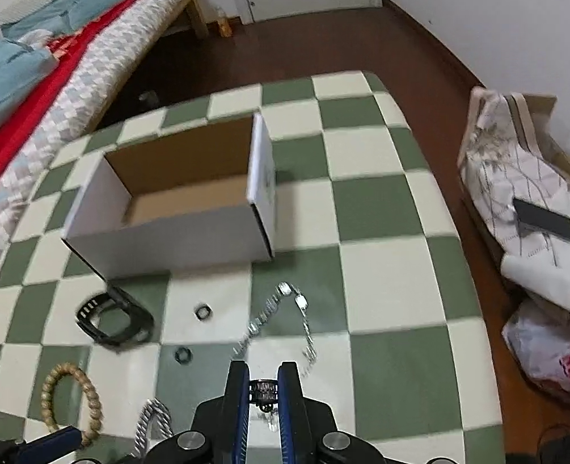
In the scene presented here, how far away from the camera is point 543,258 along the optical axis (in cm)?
50.5

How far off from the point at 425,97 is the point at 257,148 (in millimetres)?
1176

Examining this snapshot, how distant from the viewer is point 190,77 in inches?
65.00

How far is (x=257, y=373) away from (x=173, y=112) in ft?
1.395

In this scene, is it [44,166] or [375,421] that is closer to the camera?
[375,421]

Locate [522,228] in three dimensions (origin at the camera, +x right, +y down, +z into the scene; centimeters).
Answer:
(45.5, -2.4, 56.0)

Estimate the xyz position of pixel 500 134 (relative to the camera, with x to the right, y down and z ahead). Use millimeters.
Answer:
(482, -234, 659)

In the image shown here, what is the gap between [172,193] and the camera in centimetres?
37.9

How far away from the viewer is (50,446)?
15.8cm

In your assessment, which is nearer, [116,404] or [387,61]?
[116,404]

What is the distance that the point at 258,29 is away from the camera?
1957 mm

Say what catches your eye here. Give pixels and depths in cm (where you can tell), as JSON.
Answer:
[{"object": "checkered bench", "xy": [401, 260], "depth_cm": 27.8}, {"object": "thin silver pendant chain", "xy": [264, 389]}]

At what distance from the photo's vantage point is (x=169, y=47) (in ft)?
6.850

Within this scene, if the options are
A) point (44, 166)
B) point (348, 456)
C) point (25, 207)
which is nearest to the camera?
point (348, 456)

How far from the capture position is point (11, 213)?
0.467 metres

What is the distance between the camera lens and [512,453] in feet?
1.560

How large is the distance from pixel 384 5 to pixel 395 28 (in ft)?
1.567

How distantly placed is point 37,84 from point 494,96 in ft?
3.762
